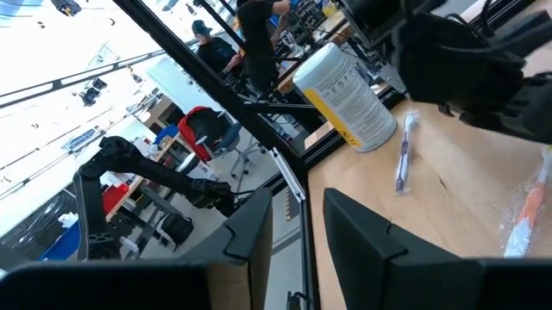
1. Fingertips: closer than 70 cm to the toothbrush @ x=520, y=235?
Yes
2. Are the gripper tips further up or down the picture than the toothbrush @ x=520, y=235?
Up
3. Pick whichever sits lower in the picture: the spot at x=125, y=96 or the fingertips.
The fingertips
